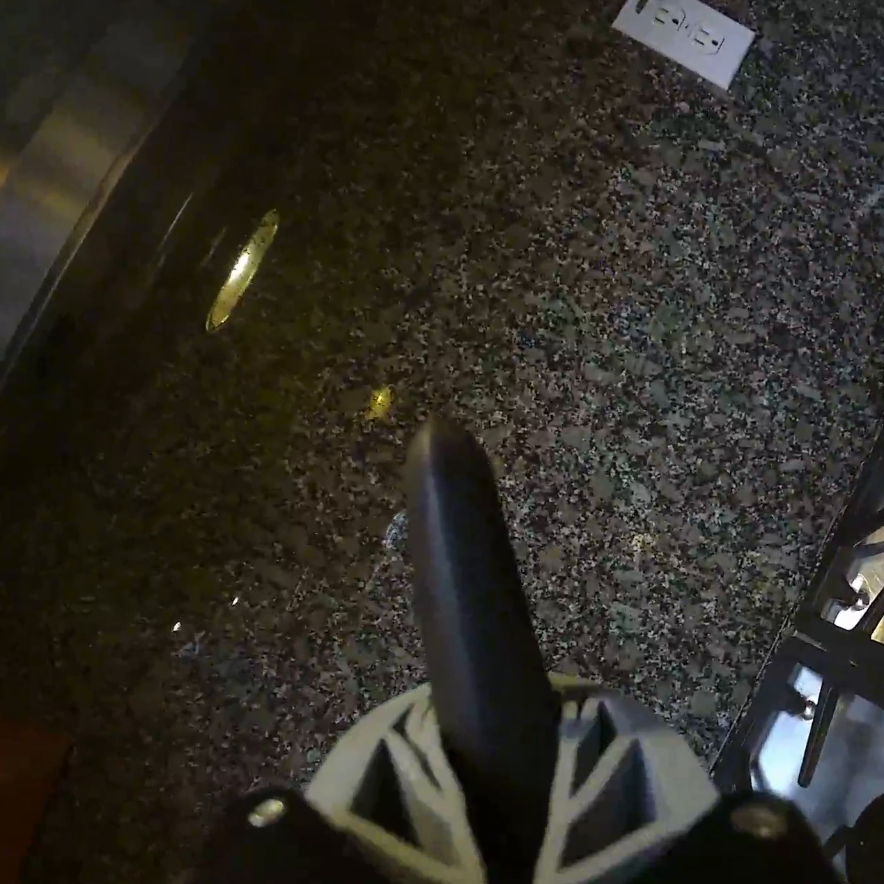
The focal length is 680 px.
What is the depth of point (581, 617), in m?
0.525
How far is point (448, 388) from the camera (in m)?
0.520
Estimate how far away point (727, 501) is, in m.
0.537
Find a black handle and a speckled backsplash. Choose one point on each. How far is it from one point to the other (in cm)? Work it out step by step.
Black handle: pixel (478, 607), depth ~ 10.8 cm
Speckled backsplash: pixel (591, 288), depth ~ 53.2 cm
Gap in the image plane ~ 19.4 cm
Depth gap = 53.2 - 10.8 = 42.4 cm
Distance = sqrt(gap in the image plane**2 + depth gap**2) = sqrt(19.4**2 + 42.4**2) = 46.6 cm
